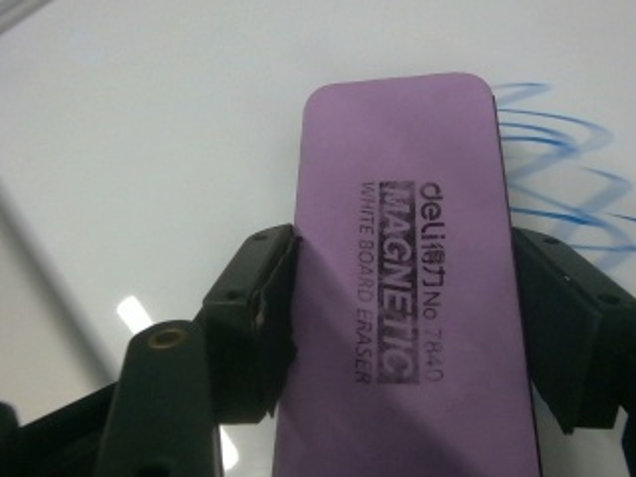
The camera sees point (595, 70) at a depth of 13.6cm.
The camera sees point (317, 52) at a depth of 16.4cm.
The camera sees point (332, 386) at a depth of 7.8cm.
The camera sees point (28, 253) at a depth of 15.5cm.
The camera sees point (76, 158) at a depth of 16.9cm.
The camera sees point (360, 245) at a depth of 8.5cm.
